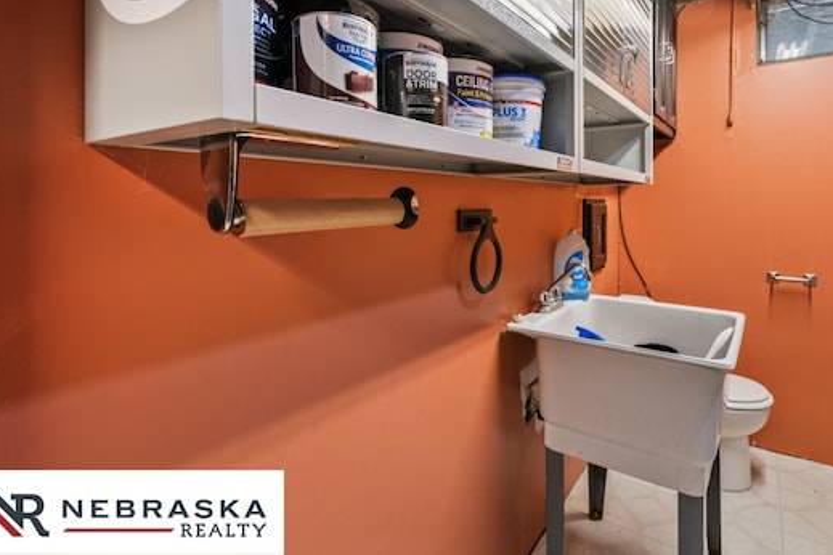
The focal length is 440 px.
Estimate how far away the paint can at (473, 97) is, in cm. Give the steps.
Edges: (471, 58), (470, 133)
Real size ≈ 14.0 cm
Apparent size = √((471 - 470)² + (133 - 58)²) = 75 px
Distance from the camera = focal length · real size / apparent size = 440 · 14.0 / 75 = 82.1 cm
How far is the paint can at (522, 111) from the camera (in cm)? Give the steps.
Edges: (519, 74), (519, 144)
Real size ≈ 15.6 cm
Apparent size = 144 - 74 = 70 px
Distance from the camera = focal length · real size / apparent size = 440 · 15.6 / 70 = 98.1 cm
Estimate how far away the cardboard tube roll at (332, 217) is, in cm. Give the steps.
Edges: (243, 219), (404, 214)
Real size ≈ 23.8 cm
Apparent size = √((404 - 243)² + (219 - 214)²) = 161 px
Distance from the camera = focal length · real size / apparent size = 440 · 23.8 / 161 = 65.0 cm
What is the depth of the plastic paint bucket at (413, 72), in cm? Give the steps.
Edges: (414, 33), (414, 119)
Real size ≈ 13.4 cm
Apparent size = 119 - 33 = 86 px
Distance from the camera = focal length · real size / apparent size = 440 · 13.4 / 86 = 68.6 cm
